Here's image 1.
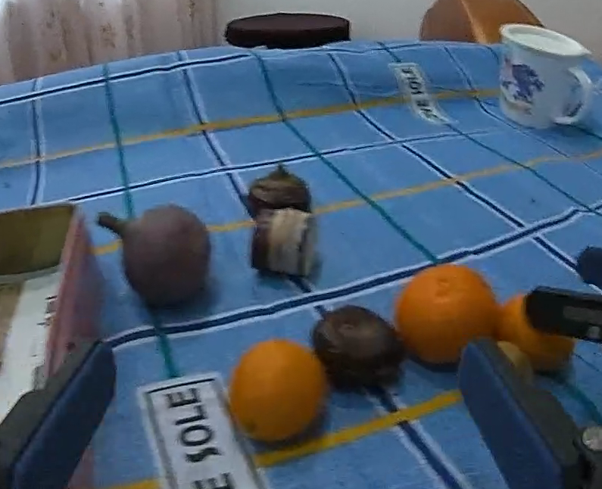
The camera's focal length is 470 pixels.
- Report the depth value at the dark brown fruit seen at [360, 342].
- 0.183 meters
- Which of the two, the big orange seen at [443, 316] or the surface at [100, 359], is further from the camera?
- the big orange seen at [443, 316]
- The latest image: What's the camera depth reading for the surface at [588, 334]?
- 0.145 meters
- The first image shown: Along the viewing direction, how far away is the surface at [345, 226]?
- 0.290 meters
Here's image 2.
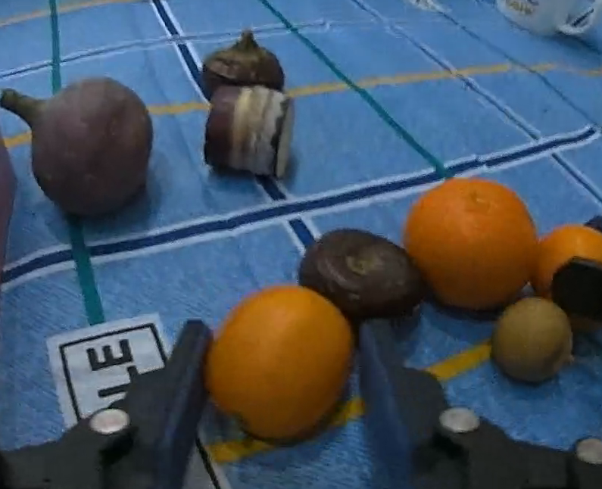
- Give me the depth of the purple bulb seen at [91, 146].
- 0.137 meters
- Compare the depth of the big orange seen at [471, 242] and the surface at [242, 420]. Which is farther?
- the big orange seen at [471, 242]
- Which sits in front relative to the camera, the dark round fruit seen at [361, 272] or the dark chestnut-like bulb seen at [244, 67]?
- the dark round fruit
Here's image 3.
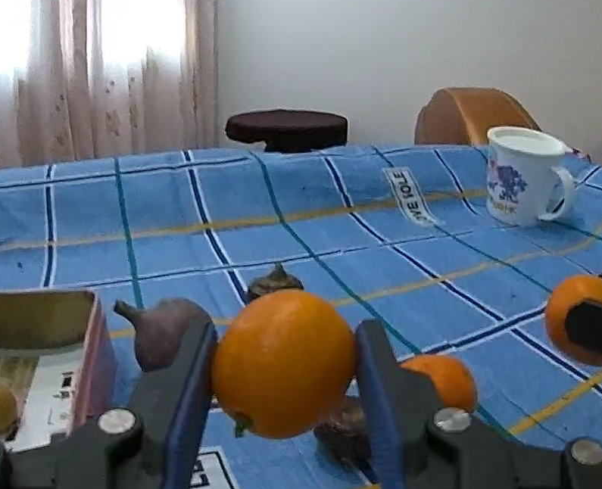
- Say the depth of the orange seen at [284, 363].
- 0.104 meters
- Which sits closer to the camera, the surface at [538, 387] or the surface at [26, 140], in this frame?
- the surface at [538, 387]
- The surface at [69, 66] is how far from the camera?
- 1.316 meters
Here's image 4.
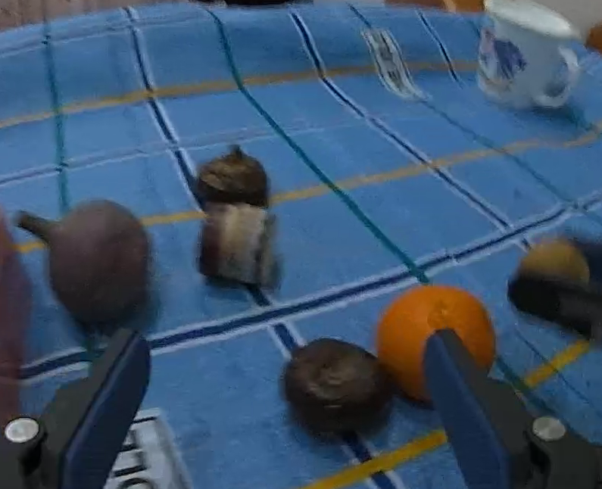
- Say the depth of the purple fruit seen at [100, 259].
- 0.164 meters
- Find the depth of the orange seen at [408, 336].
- 0.160 meters
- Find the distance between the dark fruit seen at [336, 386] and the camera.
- 0.151 meters
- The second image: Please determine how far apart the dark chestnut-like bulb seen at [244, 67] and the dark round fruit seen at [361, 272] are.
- 0.133 meters
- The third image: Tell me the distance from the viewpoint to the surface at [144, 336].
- 0.232 meters
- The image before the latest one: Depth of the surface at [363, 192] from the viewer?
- 0.509 meters
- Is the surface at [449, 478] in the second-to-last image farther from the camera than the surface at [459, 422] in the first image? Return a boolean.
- false
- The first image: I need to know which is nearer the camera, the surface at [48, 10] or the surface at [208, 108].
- the surface at [208, 108]
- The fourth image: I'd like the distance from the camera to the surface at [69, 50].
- 0.333 meters
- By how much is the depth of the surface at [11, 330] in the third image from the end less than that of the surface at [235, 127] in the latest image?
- 0.202 meters
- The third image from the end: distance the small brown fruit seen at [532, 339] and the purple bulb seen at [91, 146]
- 0.151 meters
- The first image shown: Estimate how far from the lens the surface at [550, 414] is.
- 0.077 meters
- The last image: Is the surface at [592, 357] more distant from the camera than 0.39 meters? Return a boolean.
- false
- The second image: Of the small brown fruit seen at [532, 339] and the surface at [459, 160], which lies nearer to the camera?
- the small brown fruit seen at [532, 339]
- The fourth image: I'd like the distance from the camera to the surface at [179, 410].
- 0.160 meters
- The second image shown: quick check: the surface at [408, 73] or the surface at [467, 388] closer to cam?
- the surface at [467, 388]
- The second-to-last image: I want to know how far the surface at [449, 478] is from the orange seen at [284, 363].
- 0.047 meters
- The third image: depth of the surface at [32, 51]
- 1.169 meters
